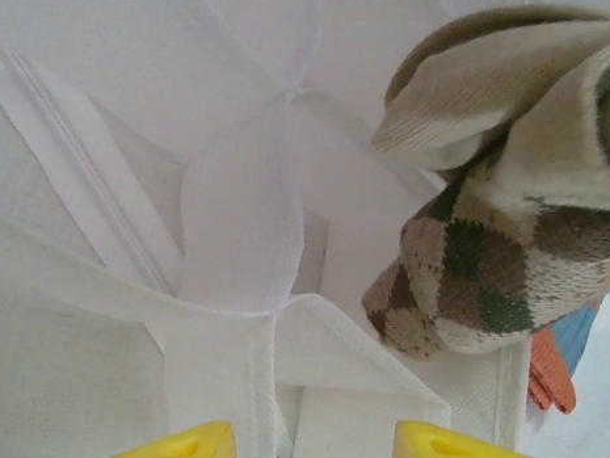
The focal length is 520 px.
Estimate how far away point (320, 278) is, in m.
0.24
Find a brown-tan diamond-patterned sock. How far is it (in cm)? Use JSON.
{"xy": [567, 122], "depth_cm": 7.7}
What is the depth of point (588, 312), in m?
0.38
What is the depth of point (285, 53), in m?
0.24
